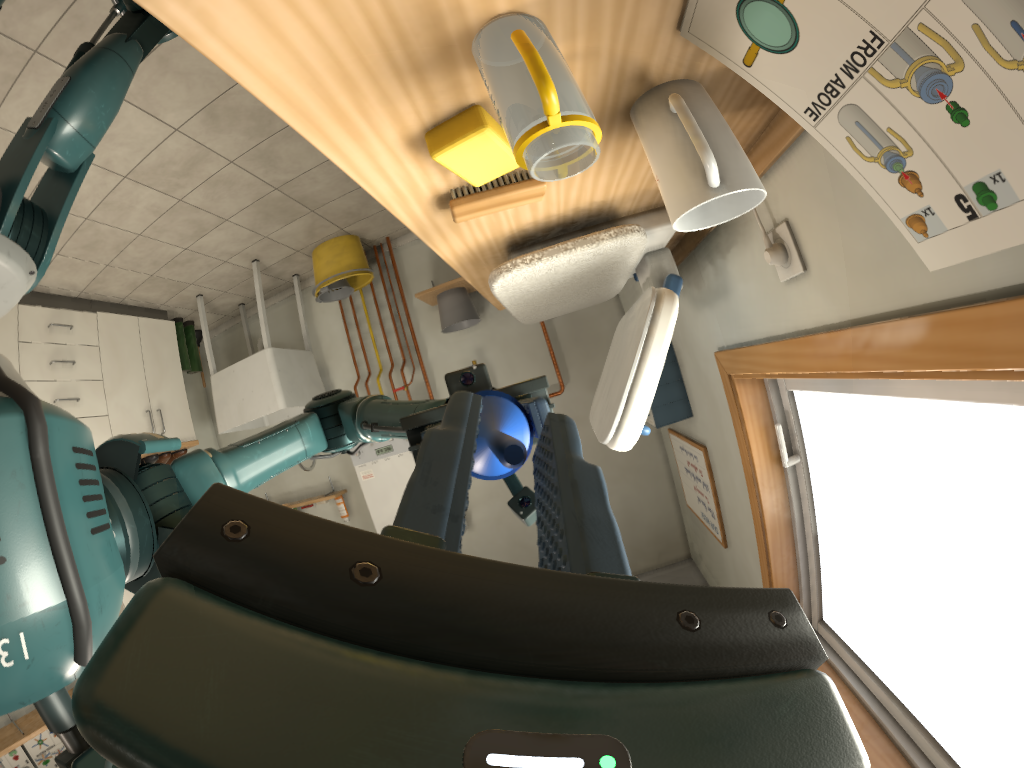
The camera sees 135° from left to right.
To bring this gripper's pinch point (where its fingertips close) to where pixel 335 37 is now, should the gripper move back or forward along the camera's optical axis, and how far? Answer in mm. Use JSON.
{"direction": "forward", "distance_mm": 52}

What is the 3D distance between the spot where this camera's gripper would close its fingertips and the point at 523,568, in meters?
0.090

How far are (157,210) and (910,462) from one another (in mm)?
2395

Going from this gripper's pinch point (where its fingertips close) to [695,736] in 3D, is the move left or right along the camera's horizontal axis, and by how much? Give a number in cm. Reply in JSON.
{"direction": "right", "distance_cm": 2.4}

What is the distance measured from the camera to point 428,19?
0.709ft

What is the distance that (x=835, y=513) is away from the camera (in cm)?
79.2

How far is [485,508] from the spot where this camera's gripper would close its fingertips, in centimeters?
243.2

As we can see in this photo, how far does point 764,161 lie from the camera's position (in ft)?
1.701

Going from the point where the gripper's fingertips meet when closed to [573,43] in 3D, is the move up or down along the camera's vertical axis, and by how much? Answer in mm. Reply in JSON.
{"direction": "up", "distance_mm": 292}

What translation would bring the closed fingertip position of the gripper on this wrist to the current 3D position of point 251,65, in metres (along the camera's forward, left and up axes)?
(0.043, 0.171, 0.226)

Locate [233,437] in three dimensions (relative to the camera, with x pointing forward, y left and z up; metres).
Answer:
(2.721, 2.047, -0.393)

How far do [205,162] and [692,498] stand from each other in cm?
246.6

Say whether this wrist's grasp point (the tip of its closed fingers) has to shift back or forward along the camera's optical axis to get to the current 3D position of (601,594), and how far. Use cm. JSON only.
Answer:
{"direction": "back", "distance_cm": 9.1}

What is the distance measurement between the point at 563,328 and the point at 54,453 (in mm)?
2333

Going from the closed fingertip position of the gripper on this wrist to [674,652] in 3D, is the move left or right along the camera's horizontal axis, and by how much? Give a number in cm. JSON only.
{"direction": "right", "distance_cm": 2.5}

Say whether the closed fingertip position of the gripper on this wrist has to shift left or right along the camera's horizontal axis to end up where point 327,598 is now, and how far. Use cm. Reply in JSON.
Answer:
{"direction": "left", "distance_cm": 2.3}

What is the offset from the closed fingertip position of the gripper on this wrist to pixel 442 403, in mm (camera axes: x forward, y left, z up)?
(297, 71, -5)

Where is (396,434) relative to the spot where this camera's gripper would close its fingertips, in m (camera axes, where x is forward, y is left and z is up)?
(0.351, 0.136, -0.045)

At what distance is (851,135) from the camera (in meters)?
0.220

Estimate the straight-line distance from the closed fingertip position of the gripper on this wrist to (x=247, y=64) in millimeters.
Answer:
287
